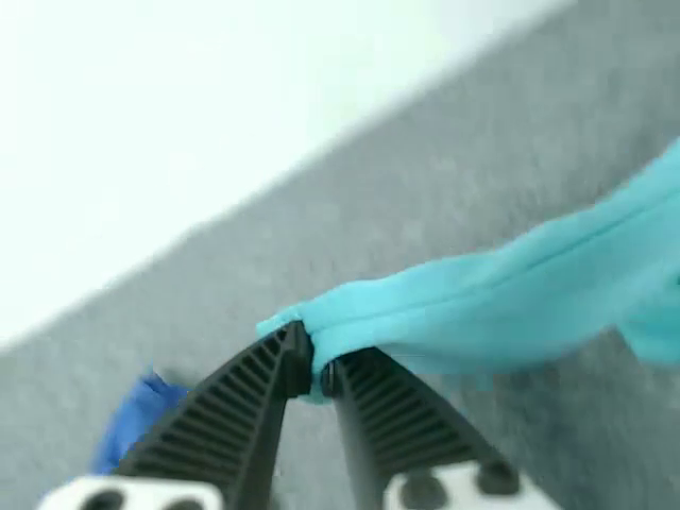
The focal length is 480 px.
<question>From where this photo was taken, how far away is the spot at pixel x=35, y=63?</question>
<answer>16 inches</answer>
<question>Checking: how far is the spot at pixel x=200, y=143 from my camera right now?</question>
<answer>20 inches</answer>
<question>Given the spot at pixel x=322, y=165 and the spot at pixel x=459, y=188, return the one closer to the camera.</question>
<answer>the spot at pixel x=459, y=188</answer>
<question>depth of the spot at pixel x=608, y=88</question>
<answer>19 inches</answer>
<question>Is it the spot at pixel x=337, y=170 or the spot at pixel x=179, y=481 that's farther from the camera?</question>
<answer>the spot at pixel x=337, y=170</answer>
